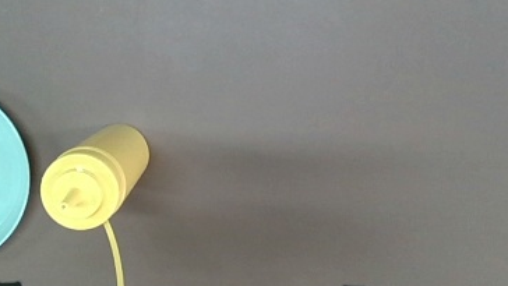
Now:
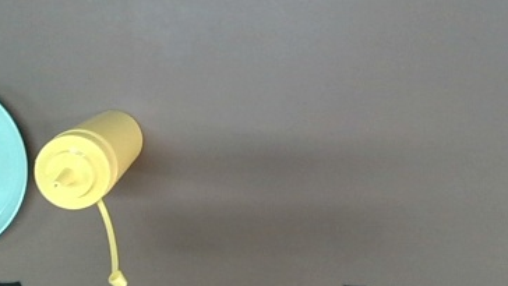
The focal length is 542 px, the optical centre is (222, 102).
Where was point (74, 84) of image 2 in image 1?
[81, 96]
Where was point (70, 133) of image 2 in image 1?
[77, 150]
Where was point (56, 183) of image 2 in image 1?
[63, 204]
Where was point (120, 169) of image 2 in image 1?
[128, 187]
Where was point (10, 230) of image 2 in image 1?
[10, 242]
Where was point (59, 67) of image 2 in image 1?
[66, 78]
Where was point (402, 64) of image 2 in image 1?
[416, 88]
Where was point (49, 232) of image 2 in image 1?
[49, 246]
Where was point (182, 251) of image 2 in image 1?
[185, 270]
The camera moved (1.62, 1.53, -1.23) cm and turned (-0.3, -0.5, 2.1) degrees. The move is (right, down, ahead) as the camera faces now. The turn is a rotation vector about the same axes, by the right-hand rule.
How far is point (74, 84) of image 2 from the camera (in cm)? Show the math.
Match in image 1: (81, 96)
Lens distortion: small
Corrected for the turn = (81, 96) rotated by (0.3, 0.5, -2.1) degrees = (86, 98)
Parallax in y = 98 - 84 = 14 px
Pixels from centre = 98 - 102 = -4 px
Depth = (focal length * move down - pixels from centre * move ahead) / parallax = (542 * 1.53 - (-4) * (-1.23)) / 14 = (829.26 - 4.92) / 14 = 824.34 / 14 = 58.9 cm
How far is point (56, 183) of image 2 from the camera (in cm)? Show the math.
Match in image 1: (63, 204)
Lens distortion: small
Corrected for the turn = (63, 204) rotated by (0.3, 0.5, -2.1) degrees = (72, 206)
Parallax in y = 206 - 183 = 23 px
Pixels from centre = 206 - 102 = 104 px
Depth = (focal length * move down - pixels from centre * move ahead) / parallax = (542 * 1.53 - 104 * (-1.23)) / 23 = (829.26 - (-127.92)) / 23 = 957.18 / 23 = 41.6 cm
